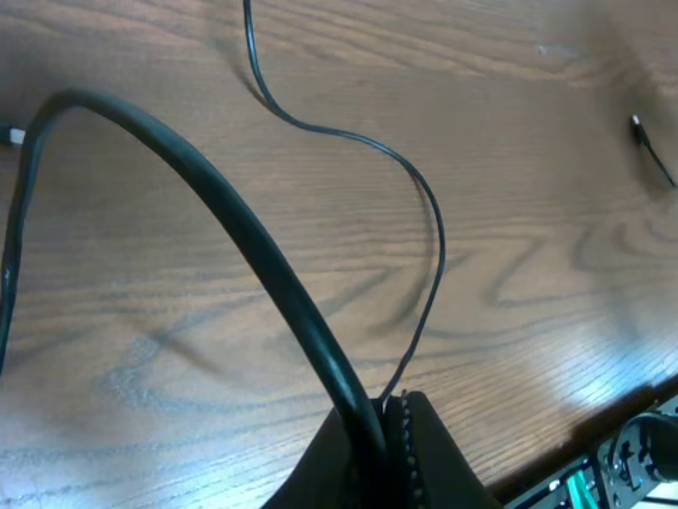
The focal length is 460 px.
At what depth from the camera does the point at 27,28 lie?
0.952ft

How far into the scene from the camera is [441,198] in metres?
0.413

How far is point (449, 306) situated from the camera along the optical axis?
0.394 metres

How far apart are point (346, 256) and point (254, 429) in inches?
5.43

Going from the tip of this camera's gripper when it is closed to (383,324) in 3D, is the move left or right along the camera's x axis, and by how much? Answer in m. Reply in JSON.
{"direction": "right", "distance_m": 0.027}

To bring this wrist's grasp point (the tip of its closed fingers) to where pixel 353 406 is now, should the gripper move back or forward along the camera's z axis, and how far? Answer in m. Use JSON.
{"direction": "back", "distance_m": 0.019}

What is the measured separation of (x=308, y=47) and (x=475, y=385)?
0.317 metres

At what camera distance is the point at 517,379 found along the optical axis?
0.414 meters

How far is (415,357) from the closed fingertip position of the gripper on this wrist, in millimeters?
284

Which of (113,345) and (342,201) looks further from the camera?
(342,201)

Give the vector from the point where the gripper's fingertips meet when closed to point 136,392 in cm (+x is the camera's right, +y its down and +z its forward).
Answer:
(-12.6, 4.7, 18.5)

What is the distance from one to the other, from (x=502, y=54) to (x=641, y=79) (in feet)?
0.980

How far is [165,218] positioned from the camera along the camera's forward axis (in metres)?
0.305

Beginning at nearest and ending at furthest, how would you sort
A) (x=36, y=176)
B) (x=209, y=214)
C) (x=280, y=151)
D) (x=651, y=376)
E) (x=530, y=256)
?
(x=36, y=176), (x=209, y=214), (x=280, y=151), (x=530, y=256), (x=651, y=376)

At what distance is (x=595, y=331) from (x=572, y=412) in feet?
0.312

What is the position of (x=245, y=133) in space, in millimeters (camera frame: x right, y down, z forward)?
(-67, -87, 339)

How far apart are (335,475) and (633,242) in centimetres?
60.9

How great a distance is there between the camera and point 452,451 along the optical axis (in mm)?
67

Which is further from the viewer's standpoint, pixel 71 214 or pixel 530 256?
pixel 530 256

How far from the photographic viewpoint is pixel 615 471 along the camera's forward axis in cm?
40.6

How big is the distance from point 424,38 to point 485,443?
37.9cm

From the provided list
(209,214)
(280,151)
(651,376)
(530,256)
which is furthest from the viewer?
(651,376)

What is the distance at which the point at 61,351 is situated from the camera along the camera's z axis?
268 mm

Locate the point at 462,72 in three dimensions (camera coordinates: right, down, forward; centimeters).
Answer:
(12.6, -18.5, 45.5)

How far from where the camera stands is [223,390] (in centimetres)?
30.2

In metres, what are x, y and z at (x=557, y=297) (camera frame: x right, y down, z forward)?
(0.228, 0.045, 0.458)

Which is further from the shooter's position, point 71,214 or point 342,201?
point 342,201
